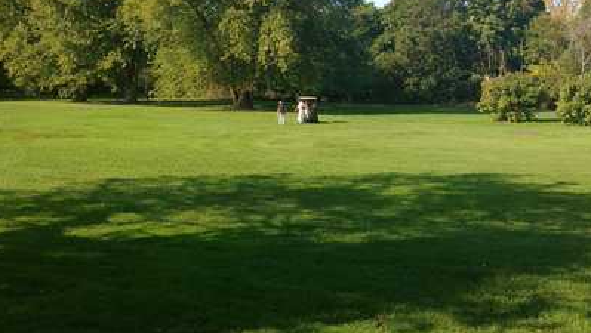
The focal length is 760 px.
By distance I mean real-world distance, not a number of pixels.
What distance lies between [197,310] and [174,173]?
9.99 metres

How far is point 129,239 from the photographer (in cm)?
971

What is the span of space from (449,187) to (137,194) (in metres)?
6.02

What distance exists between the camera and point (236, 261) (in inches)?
335

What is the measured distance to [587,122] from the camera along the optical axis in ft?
134

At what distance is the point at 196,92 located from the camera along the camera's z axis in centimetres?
5626

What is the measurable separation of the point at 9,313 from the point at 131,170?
1036 centimetres

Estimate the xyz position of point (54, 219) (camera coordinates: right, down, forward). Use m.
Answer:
(-3.44, 0.76, 10.90)

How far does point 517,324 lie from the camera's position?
641 centimetres

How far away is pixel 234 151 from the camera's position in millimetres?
21767

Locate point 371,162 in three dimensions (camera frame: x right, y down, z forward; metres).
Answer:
(1.94, -0.12, 19.54)

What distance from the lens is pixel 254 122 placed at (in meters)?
37.5

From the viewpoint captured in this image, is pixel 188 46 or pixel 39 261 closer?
pixel 39 261

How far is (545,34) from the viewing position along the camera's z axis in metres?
76.8

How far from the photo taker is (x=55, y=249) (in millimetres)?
9022

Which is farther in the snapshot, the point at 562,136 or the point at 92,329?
the point at 562,136

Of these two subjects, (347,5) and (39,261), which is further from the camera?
(347,5)

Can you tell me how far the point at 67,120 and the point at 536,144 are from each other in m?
20.3

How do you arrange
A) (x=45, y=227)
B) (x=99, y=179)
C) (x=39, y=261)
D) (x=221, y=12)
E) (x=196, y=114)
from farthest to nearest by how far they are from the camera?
(x=221, y=12)
(x=196, y=114)
(x=99, y=179)
(x=45, y=227)
(x=39, y=261)

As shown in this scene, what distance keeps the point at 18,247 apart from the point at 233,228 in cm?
283

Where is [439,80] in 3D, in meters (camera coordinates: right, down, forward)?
(14.41, -8.62, 75.76)

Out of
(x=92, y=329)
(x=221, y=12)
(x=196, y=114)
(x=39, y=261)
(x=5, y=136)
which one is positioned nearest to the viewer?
(x=92, y=329)

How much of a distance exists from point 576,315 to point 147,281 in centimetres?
402
